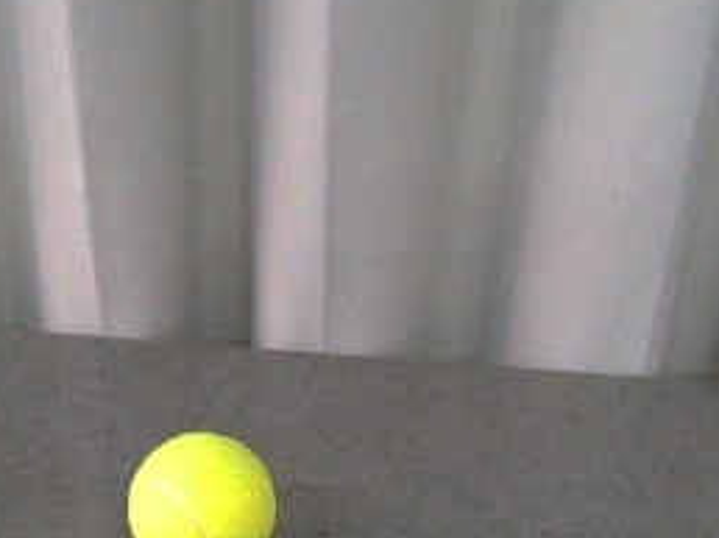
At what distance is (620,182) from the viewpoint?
0.65 m

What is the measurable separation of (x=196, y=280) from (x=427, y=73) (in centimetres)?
20.0

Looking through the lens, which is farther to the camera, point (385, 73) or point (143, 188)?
point (143, 188)

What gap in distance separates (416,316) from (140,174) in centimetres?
19.3

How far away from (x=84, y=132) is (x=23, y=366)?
0.491ft

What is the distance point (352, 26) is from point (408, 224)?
127 mm

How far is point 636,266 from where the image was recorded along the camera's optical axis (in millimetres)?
672

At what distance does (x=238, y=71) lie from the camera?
647mm

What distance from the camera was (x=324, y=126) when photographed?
2.075 feet

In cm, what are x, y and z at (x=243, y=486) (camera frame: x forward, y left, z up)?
(49.4, 5.2, -9.8)

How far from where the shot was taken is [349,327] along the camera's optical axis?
27.45 inches

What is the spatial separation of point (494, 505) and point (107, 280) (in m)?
0.28

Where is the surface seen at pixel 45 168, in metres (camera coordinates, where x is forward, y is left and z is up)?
(0.667, 0.191, 0.061)

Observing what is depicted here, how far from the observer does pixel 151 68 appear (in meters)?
0.64

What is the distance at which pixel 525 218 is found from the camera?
0.67 metres

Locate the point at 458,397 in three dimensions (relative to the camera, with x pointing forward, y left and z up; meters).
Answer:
(0.671, -0.058, -0.077)

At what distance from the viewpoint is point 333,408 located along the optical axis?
0.65 metres

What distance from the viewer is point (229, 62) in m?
0.65

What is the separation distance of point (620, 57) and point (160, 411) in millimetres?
321
